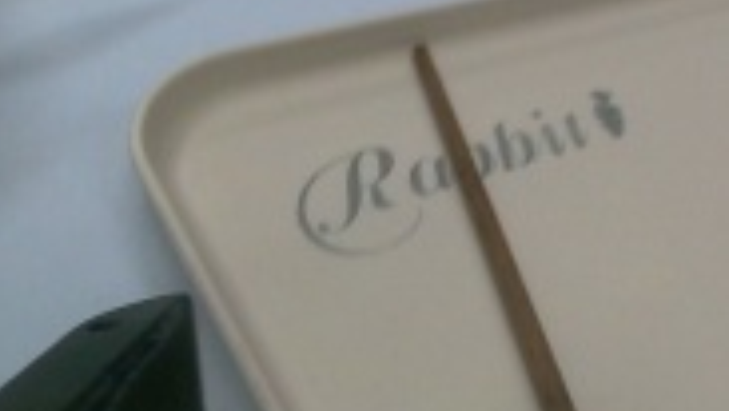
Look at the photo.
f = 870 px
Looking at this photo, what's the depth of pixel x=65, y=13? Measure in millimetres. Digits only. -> 254
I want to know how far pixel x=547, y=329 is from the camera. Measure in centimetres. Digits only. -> 18.6
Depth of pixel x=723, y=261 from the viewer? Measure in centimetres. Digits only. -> 20.4
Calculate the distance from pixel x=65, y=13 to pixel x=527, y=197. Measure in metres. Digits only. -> 0.137
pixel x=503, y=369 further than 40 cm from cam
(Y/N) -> N.
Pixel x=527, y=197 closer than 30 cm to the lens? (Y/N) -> Y.
